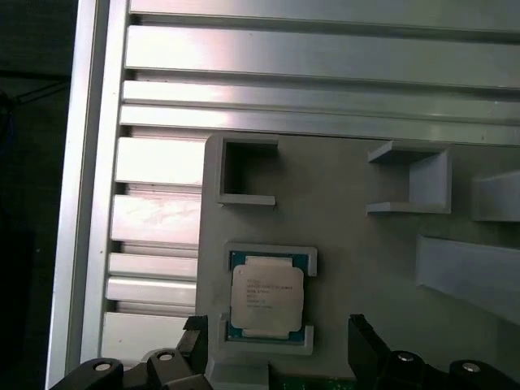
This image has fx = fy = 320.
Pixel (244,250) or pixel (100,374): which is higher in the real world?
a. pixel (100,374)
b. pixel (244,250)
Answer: a.
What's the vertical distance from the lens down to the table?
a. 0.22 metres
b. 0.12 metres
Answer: a.
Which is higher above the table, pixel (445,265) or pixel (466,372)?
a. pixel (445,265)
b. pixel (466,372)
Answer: b.
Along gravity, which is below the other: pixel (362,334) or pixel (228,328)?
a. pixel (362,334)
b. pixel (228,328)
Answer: b.
